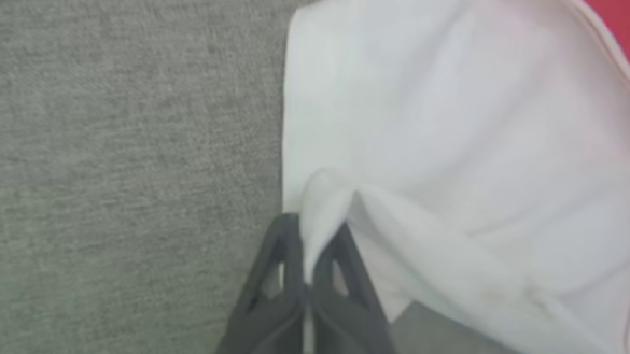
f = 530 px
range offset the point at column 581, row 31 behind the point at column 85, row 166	1.3 inches.
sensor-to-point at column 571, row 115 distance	5.8 inches.
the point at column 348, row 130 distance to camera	5.2 inches.
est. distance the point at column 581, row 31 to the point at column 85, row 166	5.5 inches.
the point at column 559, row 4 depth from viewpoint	6.1 inches.
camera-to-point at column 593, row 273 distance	5.4 inches.
